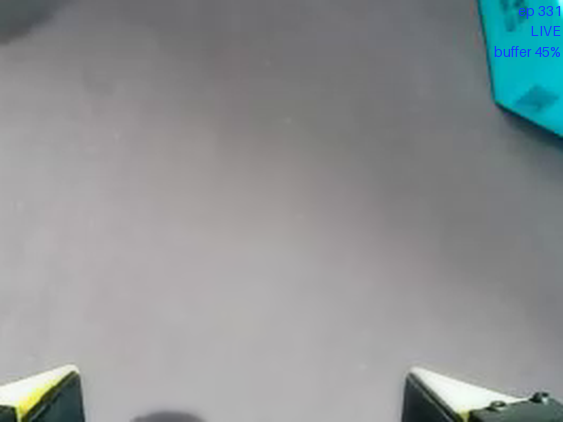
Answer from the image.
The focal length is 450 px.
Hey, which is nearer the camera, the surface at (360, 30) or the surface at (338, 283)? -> the surface at (338, 283)
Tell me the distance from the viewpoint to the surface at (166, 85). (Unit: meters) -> 0.378 m
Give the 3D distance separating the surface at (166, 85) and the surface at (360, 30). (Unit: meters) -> 0.228 m
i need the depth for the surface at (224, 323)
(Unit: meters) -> 0.325 m
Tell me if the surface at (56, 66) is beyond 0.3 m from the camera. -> yes
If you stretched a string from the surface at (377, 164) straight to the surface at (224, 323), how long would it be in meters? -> 0.201 m
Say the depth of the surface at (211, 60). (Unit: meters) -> 0.400 m
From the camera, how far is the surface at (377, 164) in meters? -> 0.409 m
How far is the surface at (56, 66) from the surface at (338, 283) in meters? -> 0.315 m
